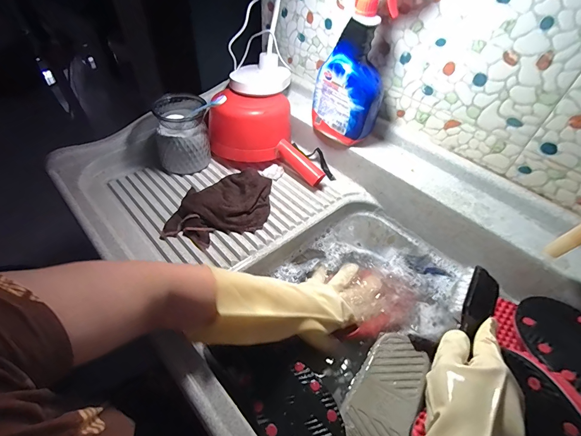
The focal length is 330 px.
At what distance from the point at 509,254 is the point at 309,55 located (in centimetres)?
52.4

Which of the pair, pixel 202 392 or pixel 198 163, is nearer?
pixel 202 392

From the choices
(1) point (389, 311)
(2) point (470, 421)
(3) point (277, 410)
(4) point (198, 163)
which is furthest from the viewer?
(4) point (198, 163)

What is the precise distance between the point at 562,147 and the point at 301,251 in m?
0.401

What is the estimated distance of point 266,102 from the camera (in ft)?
2.163

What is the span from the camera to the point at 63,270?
262mm

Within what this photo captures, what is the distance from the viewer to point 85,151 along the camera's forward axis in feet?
1.932

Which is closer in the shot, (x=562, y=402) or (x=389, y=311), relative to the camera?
(x=562, y=402)

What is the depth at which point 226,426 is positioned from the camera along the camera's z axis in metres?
0.336

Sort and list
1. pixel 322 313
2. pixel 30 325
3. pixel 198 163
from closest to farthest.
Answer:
pixel 30 325, pixel 322 313, pixel 198 163

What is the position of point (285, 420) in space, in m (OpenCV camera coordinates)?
(-0.009, 0.256, 0.415)

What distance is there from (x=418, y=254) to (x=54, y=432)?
57.8 centimetres

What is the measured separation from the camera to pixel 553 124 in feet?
1.594

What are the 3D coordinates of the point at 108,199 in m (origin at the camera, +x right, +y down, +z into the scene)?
(-0.331, -0.034, 0.558)

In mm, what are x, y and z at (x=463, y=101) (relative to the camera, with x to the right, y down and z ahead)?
(266, -183, 546)

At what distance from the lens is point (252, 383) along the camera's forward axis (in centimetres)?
43.9

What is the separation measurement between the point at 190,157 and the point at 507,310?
577 mm

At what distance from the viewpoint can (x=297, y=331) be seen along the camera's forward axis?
453mm

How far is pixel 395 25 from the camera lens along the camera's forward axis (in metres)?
0.553

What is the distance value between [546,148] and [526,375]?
313 mm

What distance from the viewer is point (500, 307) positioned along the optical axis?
1.734 ft

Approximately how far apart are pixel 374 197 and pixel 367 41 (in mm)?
274

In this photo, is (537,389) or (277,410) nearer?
(537,389)
